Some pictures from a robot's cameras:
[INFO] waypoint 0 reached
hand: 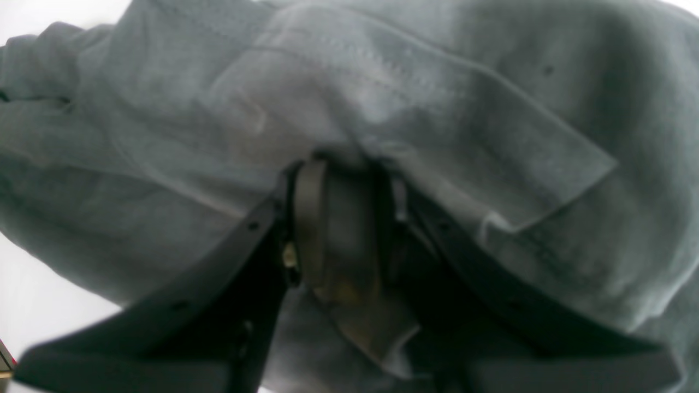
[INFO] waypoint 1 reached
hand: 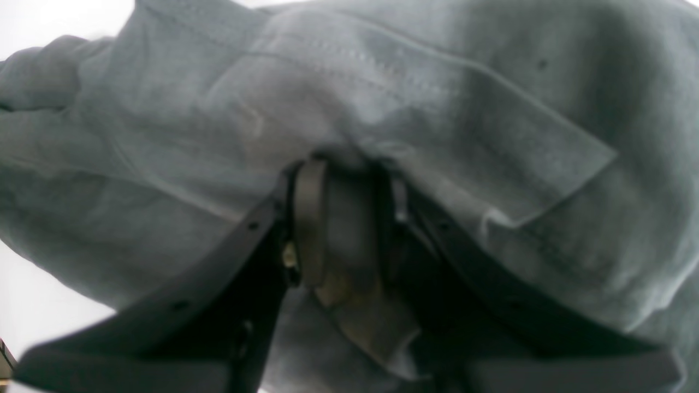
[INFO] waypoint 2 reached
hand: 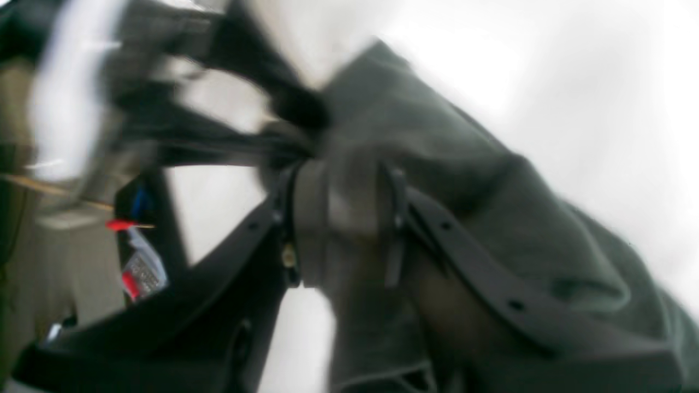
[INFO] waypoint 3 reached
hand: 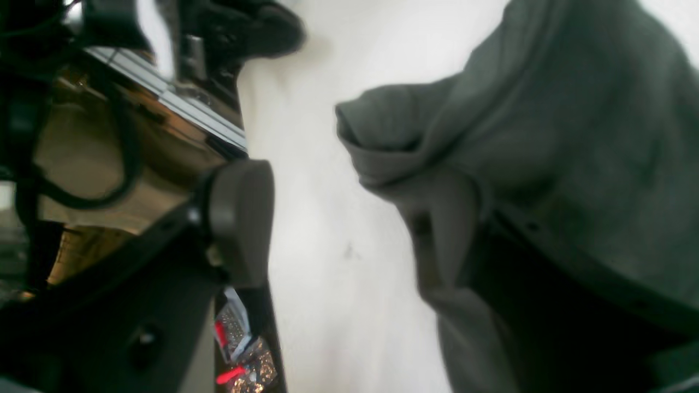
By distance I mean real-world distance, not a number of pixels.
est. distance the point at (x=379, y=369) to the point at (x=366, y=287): 55 millimeters
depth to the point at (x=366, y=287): 231 millimeters
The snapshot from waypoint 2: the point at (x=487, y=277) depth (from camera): 63 millimeters
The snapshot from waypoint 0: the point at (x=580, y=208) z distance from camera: 100 millimeters
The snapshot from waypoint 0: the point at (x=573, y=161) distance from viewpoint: 99 millimeters
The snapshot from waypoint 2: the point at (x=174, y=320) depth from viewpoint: 52 millimeters
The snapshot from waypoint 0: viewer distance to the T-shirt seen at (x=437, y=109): 100 millimeters
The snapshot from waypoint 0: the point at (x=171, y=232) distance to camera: 123 millimeters
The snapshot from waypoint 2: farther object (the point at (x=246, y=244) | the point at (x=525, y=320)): The point at (x=246, y=244)
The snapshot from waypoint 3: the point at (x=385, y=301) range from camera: 219 millimeters
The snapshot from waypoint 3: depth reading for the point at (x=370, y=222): 250 millimeters
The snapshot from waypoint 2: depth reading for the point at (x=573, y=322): 52 millimeters
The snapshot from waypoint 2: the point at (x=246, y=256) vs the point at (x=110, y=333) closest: The point at (x=110, y=333)
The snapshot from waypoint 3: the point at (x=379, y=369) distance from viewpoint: 204 millimeters
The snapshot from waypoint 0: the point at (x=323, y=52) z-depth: 98 millimeters
